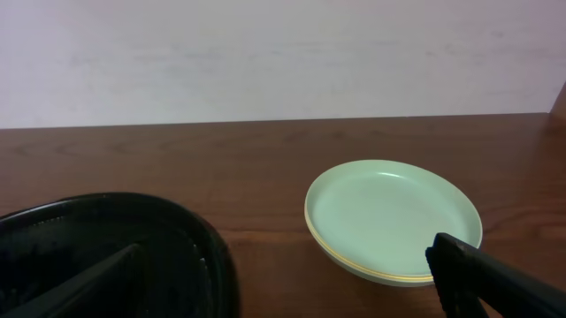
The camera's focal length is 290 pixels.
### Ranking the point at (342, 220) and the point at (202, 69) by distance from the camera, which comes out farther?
Probably the point at (202, 69).

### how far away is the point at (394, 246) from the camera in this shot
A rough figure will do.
Around 305 millimetres.

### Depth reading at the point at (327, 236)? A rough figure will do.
Somewhere near 319 millimetres.

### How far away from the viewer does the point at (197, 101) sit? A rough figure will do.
Its depth is about 596 millimetres.

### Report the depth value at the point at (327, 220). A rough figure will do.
Maybe 342 millimetres.

